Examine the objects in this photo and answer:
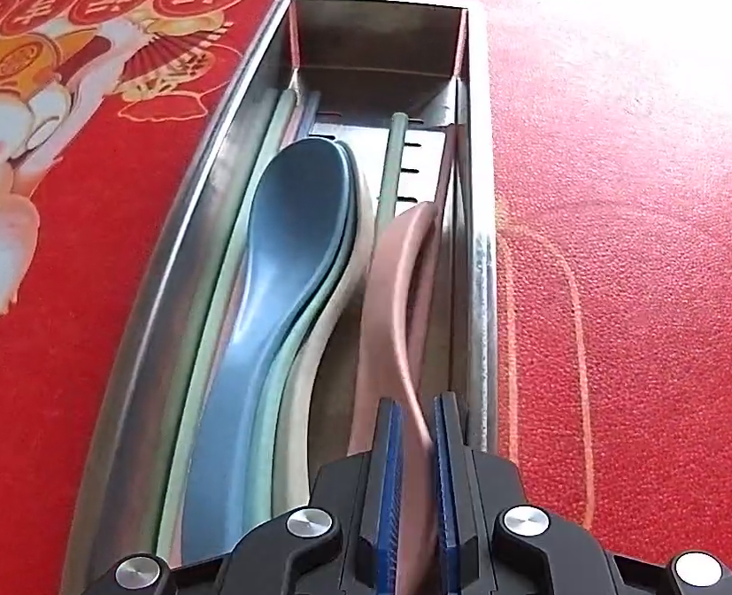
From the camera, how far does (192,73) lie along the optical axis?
260 mm

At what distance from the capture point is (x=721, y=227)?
0.675ft

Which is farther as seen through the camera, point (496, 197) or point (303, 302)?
point (496, 197)

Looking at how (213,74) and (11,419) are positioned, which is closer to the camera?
(11,419)

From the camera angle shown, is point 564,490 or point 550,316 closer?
point 564,490

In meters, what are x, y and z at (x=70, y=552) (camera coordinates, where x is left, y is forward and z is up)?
(0.070, 0.104, -0.059)

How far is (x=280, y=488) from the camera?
13.1 cm

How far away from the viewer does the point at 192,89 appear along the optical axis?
0.826 feet

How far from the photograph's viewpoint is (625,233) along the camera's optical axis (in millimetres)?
203

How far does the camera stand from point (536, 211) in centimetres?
20.8

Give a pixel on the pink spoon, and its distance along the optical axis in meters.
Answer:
[396, 302], 0.151 meters

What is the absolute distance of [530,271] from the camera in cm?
19.3

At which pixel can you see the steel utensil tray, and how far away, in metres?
[482, 266], 0.144 metres

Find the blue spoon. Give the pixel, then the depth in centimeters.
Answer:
(281,231), 17.5 centimeters

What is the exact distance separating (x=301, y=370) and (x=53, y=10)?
361 millimetres

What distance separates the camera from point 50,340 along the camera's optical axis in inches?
7.00

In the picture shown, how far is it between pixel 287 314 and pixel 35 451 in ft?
0.332

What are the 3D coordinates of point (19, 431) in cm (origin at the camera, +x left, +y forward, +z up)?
(12.1, 15.9, -4.6)

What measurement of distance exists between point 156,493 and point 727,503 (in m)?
0.178

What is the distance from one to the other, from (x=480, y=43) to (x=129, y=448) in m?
0.193
